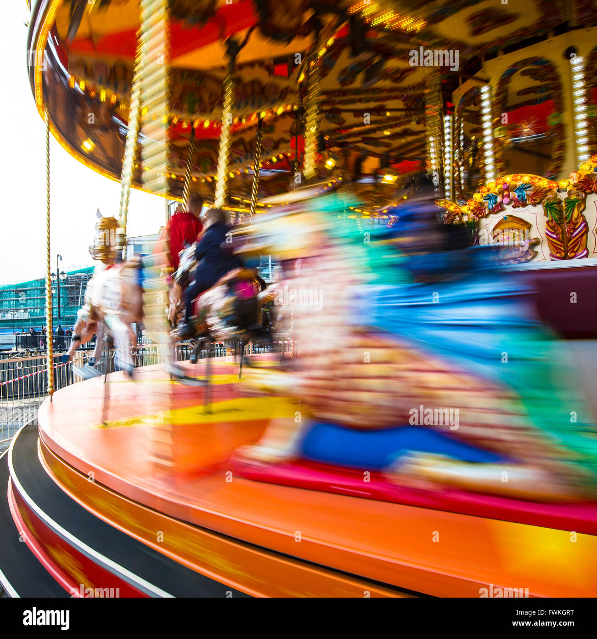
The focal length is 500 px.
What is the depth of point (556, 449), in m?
1.93
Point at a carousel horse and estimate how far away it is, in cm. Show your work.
Location: (122, 304)
Edges: (115, 219), (129, 376)
Size in the image = √((129 − 115)² + (376 − 219)²) = 158 px
Actual size ≈ 114.1 cm
Depth = focal length × actual size ÷ size in the image = 500 × 114.1 ÷ 158 = 361.1 cm
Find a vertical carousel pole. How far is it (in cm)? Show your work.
Location: (47, 268)
Edges: (45, 114), (50, 401)
Size in the image = √((50 − 45)² + (401 − 114)²) = 287 px
Actual size ≈ 256.6 cm
Depth = focal length × actual size ÷ size in the image = 500 × 256.6 ÷ 287 = 447.0 cm
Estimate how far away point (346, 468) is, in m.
2.30
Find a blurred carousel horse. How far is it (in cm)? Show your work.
Location: (224, 306)
Edges: (171, 283), (271, 327)
Size in the image = √((271 − 171)² + (327 − 283)²) = 109 px
Actual size ≈ 76.2 cm
Depth = focal length × actual size ÷ size in the image = 500 × 76.2 ÷ 109 = 349.5 cm
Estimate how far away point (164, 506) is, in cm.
221.1
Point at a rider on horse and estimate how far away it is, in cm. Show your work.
Location: (207, 265)
Edges: (183, 339), (224, 212)
Size in the image = √((224 − 183)² + (339 − 212)²) = 133 px
Actual size ≈ 96.2 cm
Depth = focal length × actual size ÷ size in the image = 500 × 96.2 ÷ 133 = 361.7 cm
